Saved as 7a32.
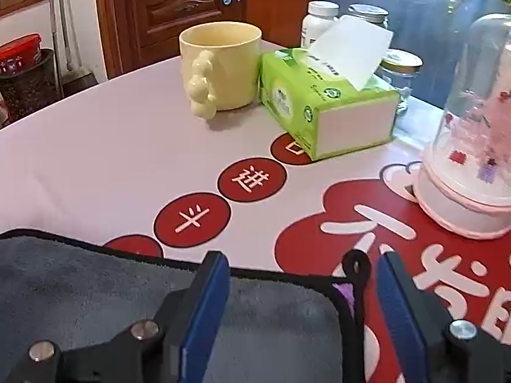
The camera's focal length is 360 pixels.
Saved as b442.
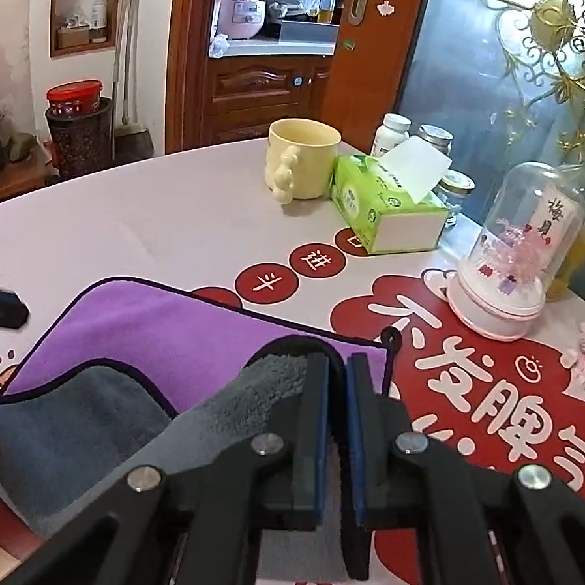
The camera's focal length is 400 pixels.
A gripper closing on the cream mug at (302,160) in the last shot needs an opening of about 8.8 centimetres.
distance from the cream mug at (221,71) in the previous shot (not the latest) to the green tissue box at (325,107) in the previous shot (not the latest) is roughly 12.1 centimetres
